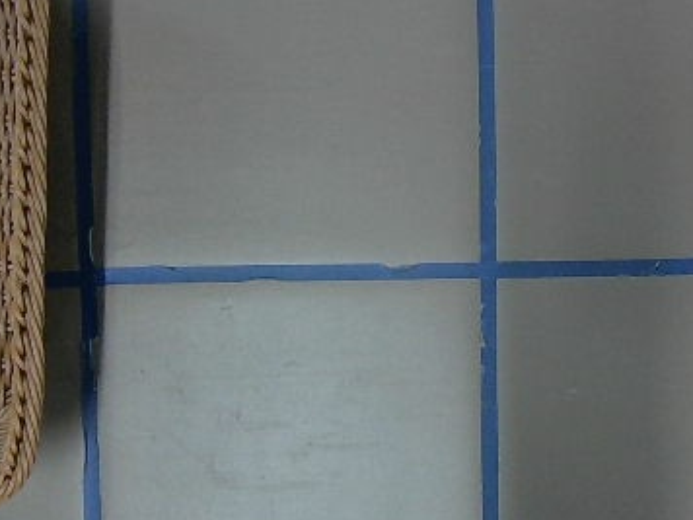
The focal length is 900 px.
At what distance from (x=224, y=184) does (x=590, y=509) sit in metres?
0.29

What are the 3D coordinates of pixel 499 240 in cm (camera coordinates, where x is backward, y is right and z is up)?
(-53.1, 9.1, 1.2)

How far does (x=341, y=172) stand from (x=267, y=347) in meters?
0.11

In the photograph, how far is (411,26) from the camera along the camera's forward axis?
21.03 inches

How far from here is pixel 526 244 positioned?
0.53 metres

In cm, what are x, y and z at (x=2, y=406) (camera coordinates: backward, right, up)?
(-55.8, -20.3, -8.7)

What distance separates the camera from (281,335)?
546 millimetres

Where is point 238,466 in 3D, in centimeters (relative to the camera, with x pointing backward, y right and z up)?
(-55.0, -6.4, -12.4)

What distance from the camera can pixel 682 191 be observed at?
51.9 centimetres

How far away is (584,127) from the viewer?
1.722 ft

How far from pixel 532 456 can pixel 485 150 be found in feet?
0.61

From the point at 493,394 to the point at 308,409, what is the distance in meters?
0.11

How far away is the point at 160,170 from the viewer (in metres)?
0.55

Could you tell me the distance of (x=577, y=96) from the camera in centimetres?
52.5

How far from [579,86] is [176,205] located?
0.25m

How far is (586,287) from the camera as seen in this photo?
526 millimetres

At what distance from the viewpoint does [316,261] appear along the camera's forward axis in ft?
1.78

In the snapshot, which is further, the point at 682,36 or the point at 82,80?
the point at 82,80

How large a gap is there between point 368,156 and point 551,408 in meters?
0.19
